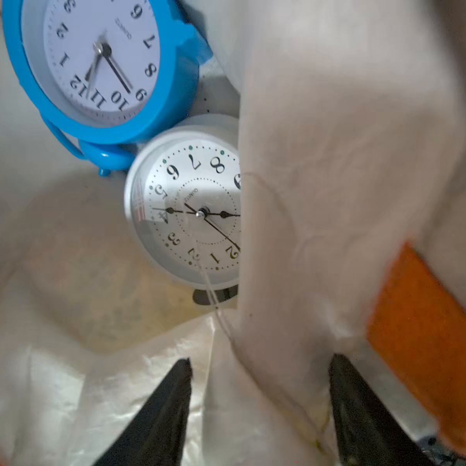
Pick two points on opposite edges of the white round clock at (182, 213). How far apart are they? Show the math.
Actual size ≈ 10.0 cm
Opposite edges: (181, 122), (183, 280)
Size in pixels = sqrt((183 - 181)^2 + (280 - 122)^2) = 158 px
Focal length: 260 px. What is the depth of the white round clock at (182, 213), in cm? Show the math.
Depth = focal length * actual size / size in pixels = 260 * 10.0 / 158 = 16.5 cm
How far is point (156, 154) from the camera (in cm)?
15.8
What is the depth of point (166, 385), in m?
0.08
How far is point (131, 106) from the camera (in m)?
0.16
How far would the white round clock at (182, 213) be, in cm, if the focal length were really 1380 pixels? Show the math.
Depth = focal length * actual size / size in pixels = 1380 * 10.0 / 158 = 87.3 cm
